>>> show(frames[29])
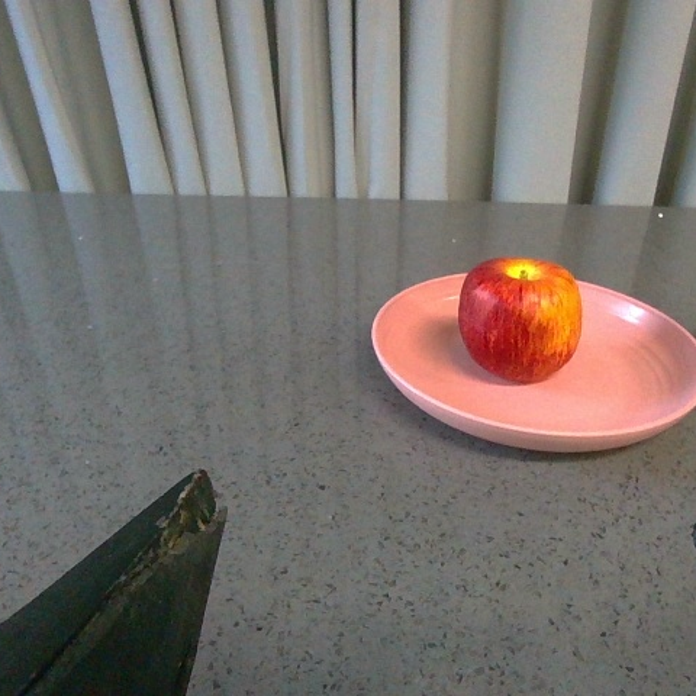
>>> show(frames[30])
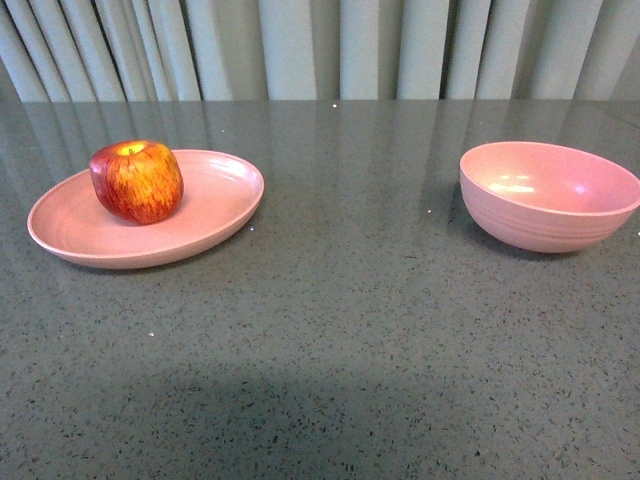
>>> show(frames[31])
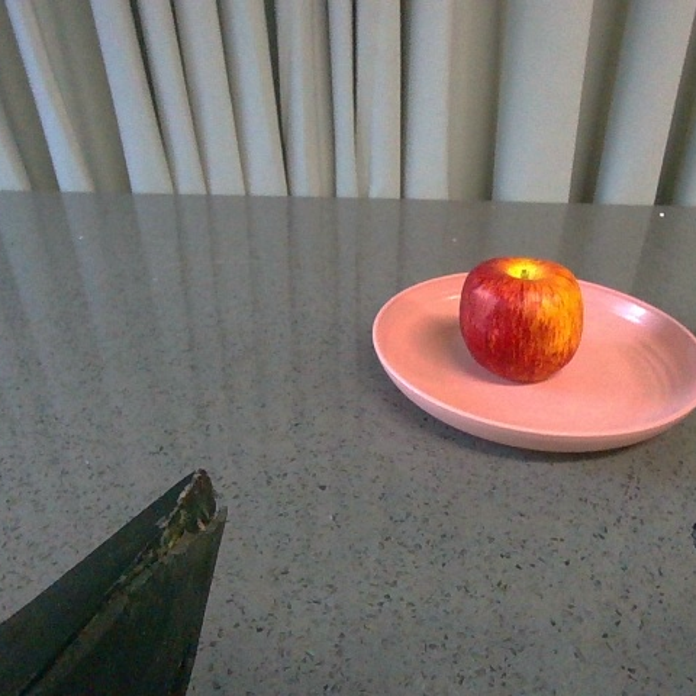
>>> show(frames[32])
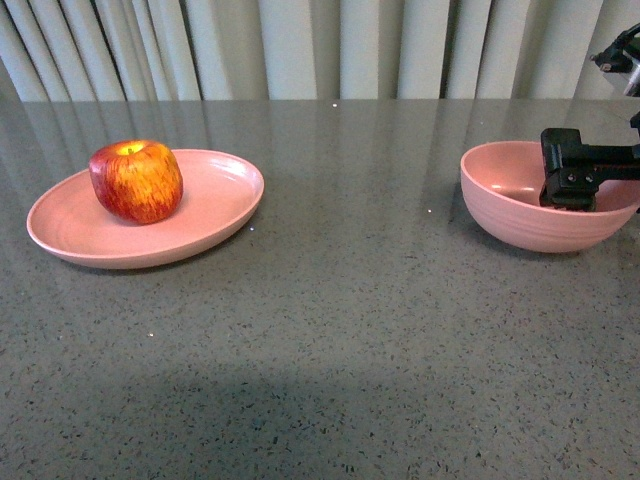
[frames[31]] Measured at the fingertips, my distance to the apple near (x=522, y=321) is 21.9 centimeters.
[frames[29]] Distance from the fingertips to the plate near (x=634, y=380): 27.6 centimeters.
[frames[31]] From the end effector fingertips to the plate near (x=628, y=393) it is 26.2 centimeters.
